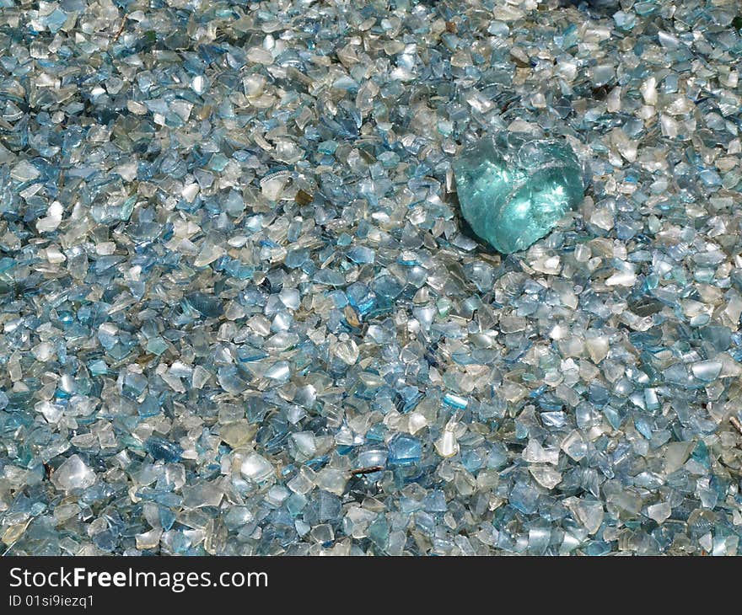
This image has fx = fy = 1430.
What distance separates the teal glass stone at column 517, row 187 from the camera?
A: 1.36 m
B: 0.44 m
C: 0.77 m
A
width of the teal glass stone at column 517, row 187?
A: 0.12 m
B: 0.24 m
A
